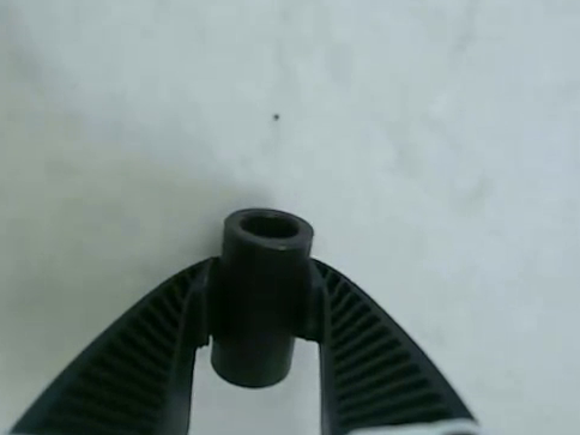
closer: the surface at (296, 434) or the surface at (127, 132)	The surface at (127, 132).
the surface at (115, 404) distance from viewpoint	87 millimetres.
camera proximity the surface at (400, 344) vs the surface at (215, 270)	The surface at (400, 344).
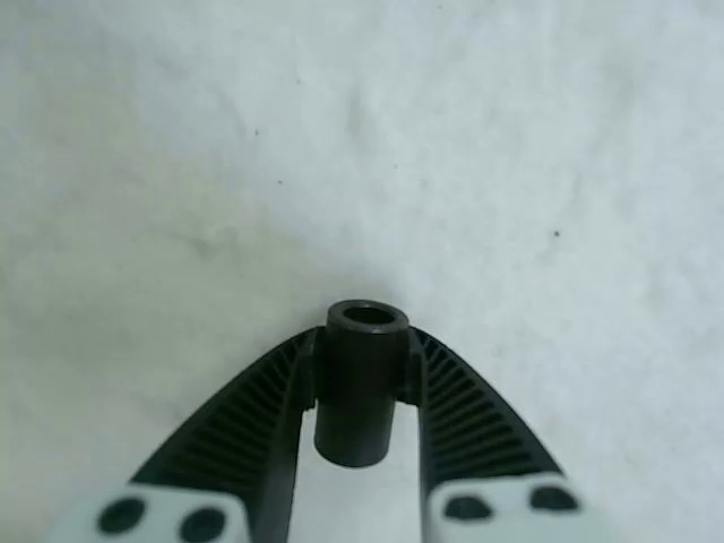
closer: the surface at (446, 226) or the surface at (446, 518)	The surface at (446, 518).
the sleeve at (360, 408) distance from viewpoint	115 millimetres.
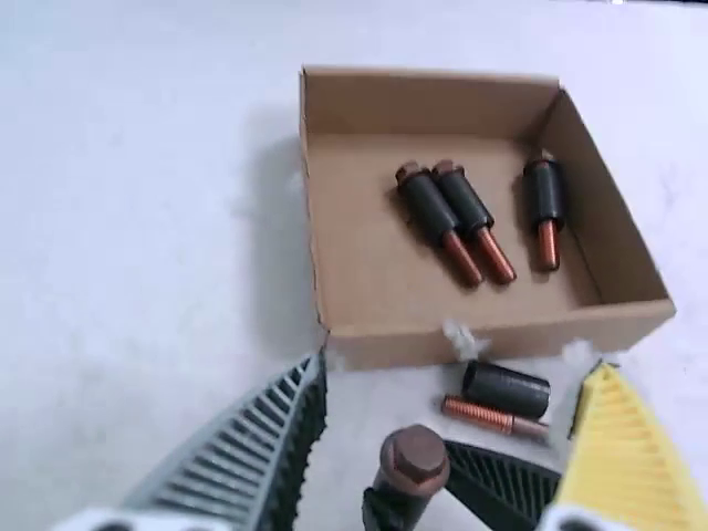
closer: the surface at (403, 461) or the loose black sleeve at (506, 388)	The surface at (403, 461).
the bare copper bolt at (492, 418) distance from viewpoint	213 millimetres.
